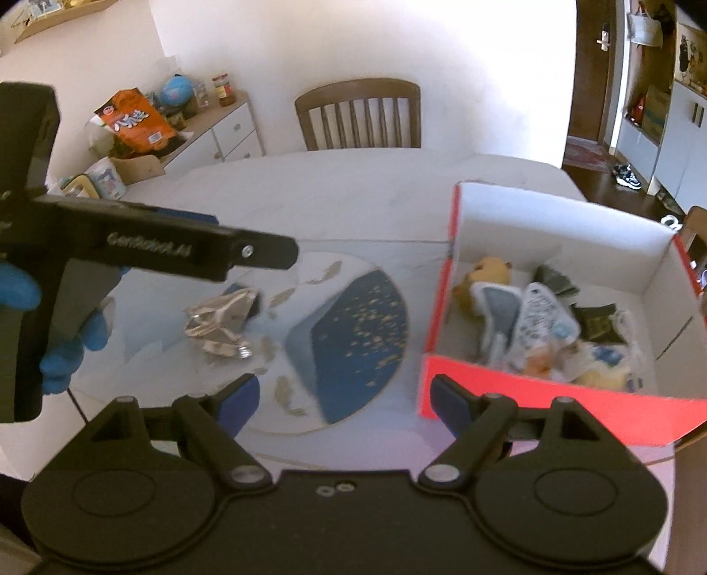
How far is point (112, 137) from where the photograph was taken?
75.2cm

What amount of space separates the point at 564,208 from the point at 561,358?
152 mm

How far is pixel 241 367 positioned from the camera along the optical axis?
0.332 meters

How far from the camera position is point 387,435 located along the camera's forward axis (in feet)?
0.871

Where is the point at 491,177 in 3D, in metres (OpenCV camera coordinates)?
(0.249, -0.216, 0.499)

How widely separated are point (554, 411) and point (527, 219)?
0.952 feet

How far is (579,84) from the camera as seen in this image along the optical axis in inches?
69.84

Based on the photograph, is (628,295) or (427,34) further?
(427,34)

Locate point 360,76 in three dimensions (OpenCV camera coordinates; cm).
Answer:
(5.2, -83.1, 100.4)

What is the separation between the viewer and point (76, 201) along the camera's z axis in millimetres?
99

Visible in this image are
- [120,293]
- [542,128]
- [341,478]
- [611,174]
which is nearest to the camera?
[341,478]

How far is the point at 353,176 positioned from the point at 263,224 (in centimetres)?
18.2

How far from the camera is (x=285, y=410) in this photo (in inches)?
11.58

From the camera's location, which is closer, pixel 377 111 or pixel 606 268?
pixel 606 268

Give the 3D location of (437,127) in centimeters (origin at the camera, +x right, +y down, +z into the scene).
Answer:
(35.0, -67.2, 110.6)

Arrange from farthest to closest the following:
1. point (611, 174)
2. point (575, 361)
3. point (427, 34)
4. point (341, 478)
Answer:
1. point (611, 174)
2. point (427, 34)
3. point (575, 361)
4. point (341, 478)

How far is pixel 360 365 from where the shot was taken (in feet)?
1.031

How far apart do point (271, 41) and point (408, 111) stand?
0.595m

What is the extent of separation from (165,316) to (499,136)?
1260mm

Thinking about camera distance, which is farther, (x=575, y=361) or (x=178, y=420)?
(x=575, y=361)

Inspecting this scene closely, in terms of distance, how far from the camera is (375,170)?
553 mm

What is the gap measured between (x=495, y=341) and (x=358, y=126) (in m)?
1.136

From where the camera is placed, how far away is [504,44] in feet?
2.540
